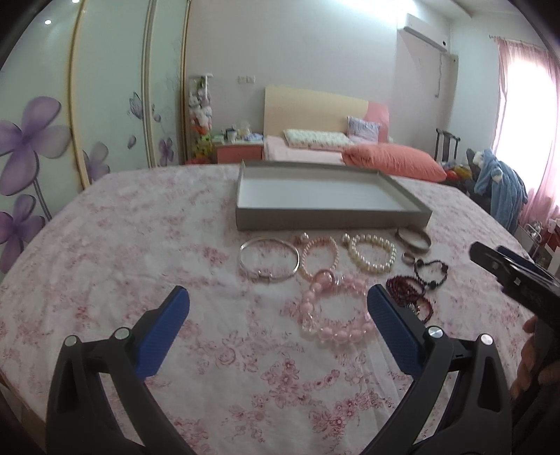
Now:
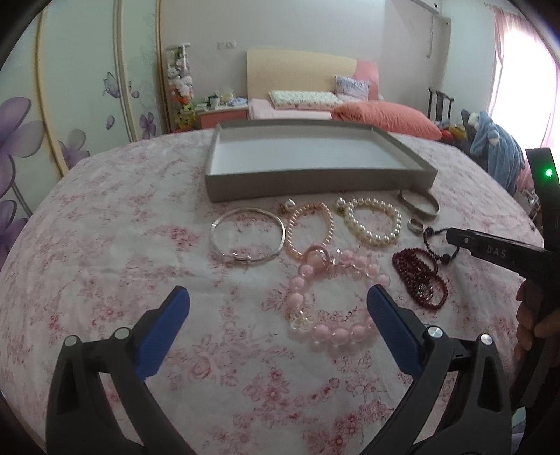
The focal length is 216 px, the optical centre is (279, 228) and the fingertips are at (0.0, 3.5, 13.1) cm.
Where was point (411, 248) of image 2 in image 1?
[403, 275]
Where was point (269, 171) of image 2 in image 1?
[289, 209]
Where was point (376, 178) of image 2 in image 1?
[378, 218]
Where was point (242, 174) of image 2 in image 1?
[265, 209]
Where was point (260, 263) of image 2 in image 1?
[279, 281]
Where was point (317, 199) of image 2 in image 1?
[327, 234]
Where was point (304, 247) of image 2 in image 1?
[315, 271]
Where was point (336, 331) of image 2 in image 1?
[338, 333]
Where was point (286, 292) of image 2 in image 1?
[299, 303]
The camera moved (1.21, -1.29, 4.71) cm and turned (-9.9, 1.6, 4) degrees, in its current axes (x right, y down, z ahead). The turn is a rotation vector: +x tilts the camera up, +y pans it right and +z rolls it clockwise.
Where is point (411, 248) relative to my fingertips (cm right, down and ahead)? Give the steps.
Match in image 1: (403, 275)
Lens distortion: too large to triangulate
Depth ≈ 19.0 cm
Right of the camera ≈ 13.6 cm
Down from the camera ≈ 2.1 cm
Offset = (right, down, depth) − fingertips = (13.6, 2.1, 19.0) − (0.0, 3.5, 13.1) = (13.6, -1.4, 5.9) cm
Is that point where the fingertips would close? no
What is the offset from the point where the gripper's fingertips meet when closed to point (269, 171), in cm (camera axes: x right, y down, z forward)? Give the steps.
Match in image 1: (289, 209)
Lens distortion: too large to triangulate
Depth ≈ 21.5 cm
Right of the camera = (x − centre x) × depth ÷ focal length = (269 − 279) × 21.5 ÷ 216 = -1.0 cm
Down from the camera = (y − centre y) × depth ÷ focal length = (171 − 228) × 21.5 ÷ 216 = -5.7 cm
Offset = (right, down, depth) − fingertips = (-1.0, -5.7, 21.5) − (0.0, 3.5, 13.1) = (-1.0, -9.2, 8.4) cm
Is that point where the fingertips would close? no
